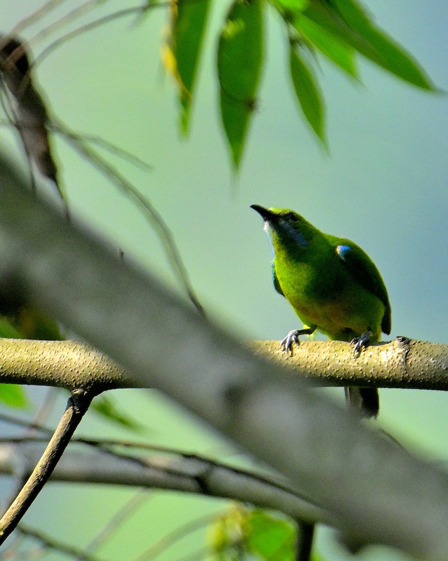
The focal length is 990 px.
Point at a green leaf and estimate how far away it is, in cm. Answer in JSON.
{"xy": [307, 93], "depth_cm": 60.1}
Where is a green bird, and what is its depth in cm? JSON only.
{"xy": [328, 289], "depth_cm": 75.4}
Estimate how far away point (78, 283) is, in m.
0.296
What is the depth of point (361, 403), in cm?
75.6
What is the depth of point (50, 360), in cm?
50.3
